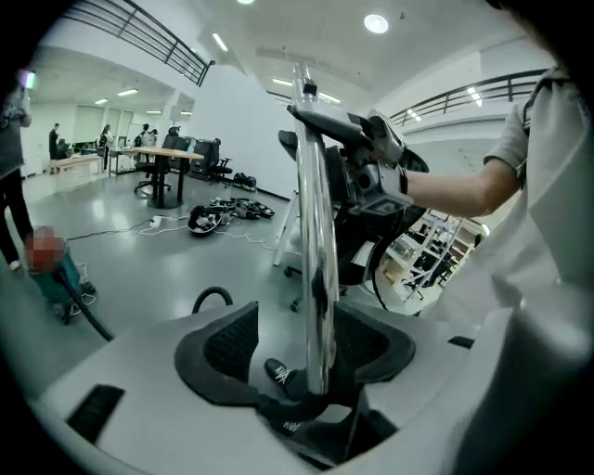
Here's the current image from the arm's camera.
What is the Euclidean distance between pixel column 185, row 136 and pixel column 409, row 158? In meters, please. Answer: 4.950 meters
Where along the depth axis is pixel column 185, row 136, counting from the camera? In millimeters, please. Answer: 2833 millimeters
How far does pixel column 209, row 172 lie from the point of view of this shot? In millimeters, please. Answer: 3234 millimeters
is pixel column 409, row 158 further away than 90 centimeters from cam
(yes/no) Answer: no
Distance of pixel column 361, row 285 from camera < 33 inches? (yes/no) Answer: no
